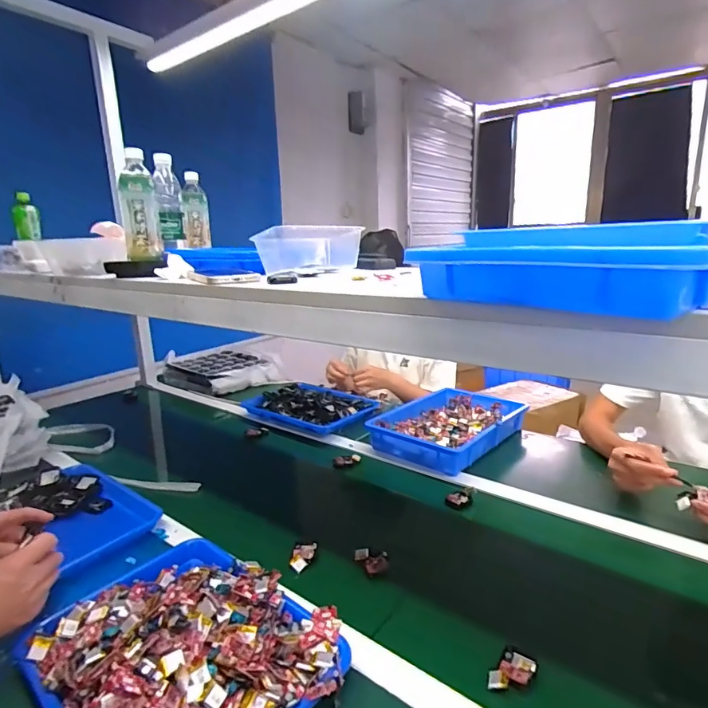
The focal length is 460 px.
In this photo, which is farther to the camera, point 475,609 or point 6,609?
point 475,609

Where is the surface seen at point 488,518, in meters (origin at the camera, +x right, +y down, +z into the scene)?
(0.232, 0.284, 0.795)

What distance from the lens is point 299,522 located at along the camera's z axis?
102.9 centimetres

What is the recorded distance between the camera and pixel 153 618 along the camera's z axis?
49.8cm

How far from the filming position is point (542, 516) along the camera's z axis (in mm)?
781

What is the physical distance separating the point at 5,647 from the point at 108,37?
141.5 centimetres

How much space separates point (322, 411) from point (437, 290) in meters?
0.800

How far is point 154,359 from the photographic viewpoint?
158.8cm

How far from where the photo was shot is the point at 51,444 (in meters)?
1.082

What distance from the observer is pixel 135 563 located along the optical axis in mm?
703

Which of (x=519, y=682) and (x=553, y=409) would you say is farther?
(x=553, y=409)

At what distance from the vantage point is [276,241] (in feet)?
2.206

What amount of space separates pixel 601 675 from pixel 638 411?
1059mm

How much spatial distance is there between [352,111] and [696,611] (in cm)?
266.2

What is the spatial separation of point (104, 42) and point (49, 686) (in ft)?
4.765

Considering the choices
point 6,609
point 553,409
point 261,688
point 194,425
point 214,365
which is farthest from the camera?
point 553,409

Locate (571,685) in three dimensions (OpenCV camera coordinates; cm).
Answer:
(22.9, 35.0, 48.6)

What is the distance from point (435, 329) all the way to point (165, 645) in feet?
1.376

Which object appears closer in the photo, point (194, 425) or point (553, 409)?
point (194, 425)

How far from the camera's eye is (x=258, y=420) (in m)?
1.184

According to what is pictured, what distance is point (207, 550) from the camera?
69.2cm

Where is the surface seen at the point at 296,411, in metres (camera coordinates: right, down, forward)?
(-0.145, 0.147, 1.175)

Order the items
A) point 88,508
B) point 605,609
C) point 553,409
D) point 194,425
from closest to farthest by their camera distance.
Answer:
point 605,609 → point 88,508 → point 194,425 → point 553,409
